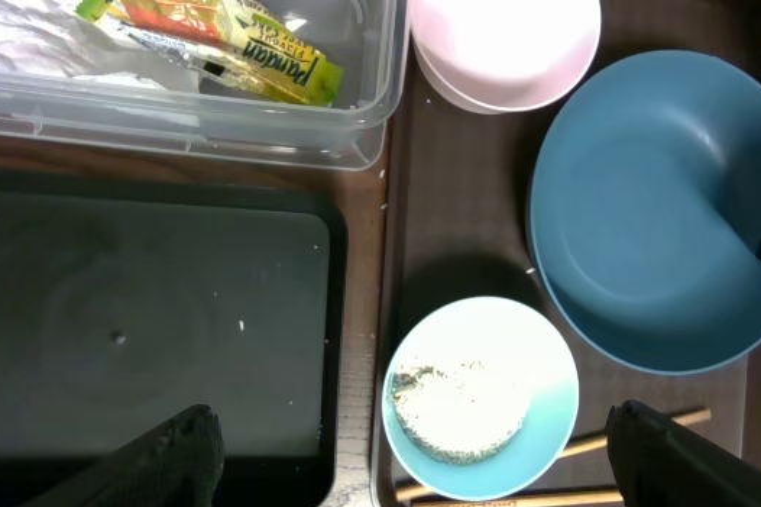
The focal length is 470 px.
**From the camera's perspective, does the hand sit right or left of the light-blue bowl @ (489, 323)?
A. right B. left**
B

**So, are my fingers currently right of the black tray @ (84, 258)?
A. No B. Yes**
B

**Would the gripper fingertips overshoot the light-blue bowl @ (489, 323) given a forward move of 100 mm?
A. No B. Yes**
A

